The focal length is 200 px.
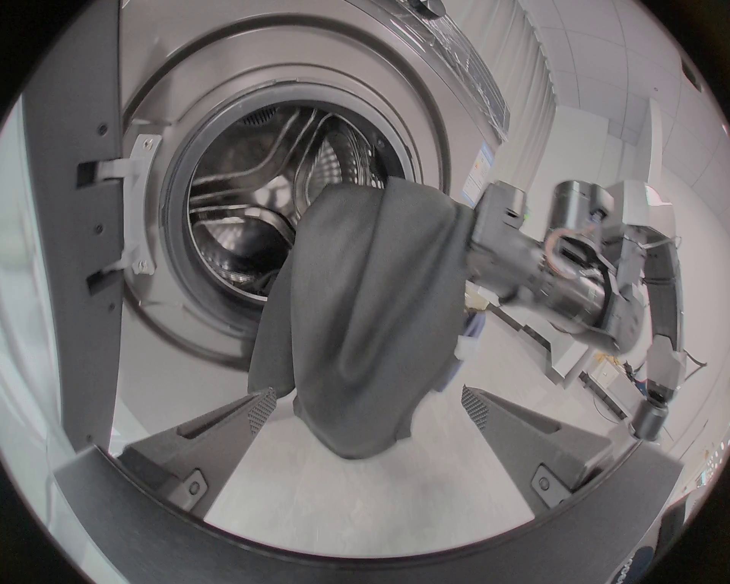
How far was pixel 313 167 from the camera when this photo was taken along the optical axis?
42.1 cm

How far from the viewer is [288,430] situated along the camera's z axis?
40.7 centimetres

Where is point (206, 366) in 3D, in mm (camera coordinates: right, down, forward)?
(-221, 105, 220)

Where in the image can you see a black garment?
(365, 305)

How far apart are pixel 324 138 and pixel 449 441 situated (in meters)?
0.948

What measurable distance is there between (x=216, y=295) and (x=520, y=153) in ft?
7.117

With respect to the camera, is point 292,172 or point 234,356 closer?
point 234,356

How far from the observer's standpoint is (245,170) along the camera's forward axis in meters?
0.344

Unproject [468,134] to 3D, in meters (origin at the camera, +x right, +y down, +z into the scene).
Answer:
(0.164, -0.249, 0.238)

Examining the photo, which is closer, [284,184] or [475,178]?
[475,178]

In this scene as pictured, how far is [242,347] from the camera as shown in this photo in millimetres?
245

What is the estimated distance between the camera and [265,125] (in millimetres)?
323

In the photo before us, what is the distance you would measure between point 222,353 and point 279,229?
33.3 cm

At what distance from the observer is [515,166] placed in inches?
49.52

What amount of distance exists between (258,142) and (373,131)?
30.9 centimetres

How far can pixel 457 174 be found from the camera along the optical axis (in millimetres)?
277

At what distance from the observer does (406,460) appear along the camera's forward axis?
429 millimetres

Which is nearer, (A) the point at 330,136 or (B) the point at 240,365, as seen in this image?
(B) the point at 240,365
